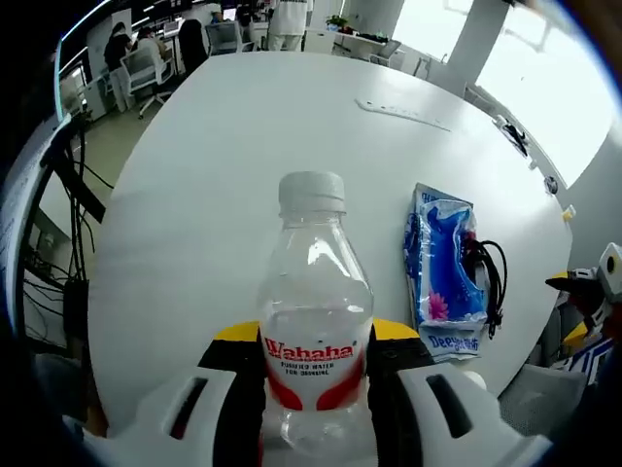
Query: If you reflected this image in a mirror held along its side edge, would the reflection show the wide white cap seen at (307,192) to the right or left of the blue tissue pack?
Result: Right.
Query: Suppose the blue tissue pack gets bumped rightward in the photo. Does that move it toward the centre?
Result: No.
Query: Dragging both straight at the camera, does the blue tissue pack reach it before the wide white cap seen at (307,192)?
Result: No.
